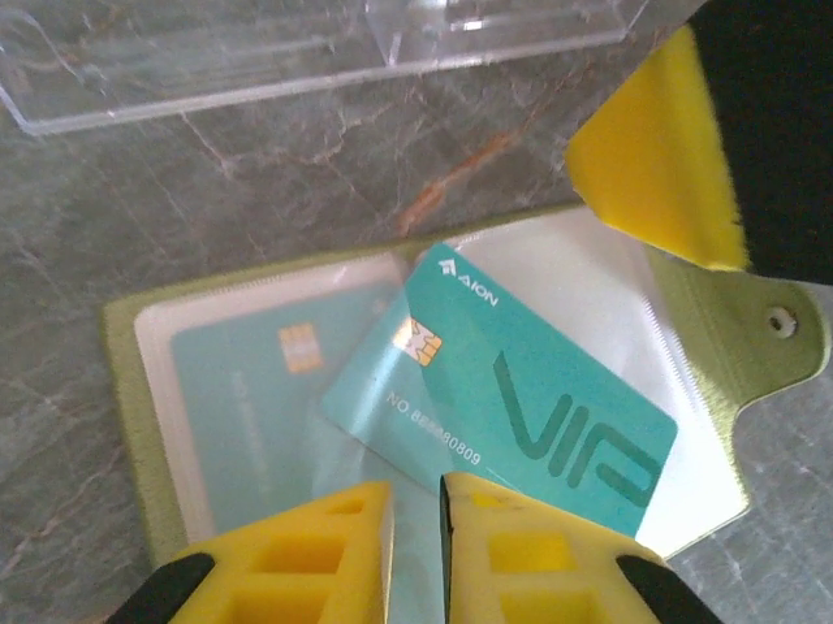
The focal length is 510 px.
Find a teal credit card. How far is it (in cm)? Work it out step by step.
Pixel: (461, 382)
Opposite edges: (378, 324), (642, 517)
Size in pixels = √((642 - 378)² + (517 - 324)²) = 327 px
Actual size ≈ 8.3 cm
Distance from the camera = focal length × actual size / size in pixels = 510 × 8.3 / 327 = 12.9 cm
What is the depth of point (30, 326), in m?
0.115
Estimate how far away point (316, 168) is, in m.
0.144
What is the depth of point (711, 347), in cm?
16.2
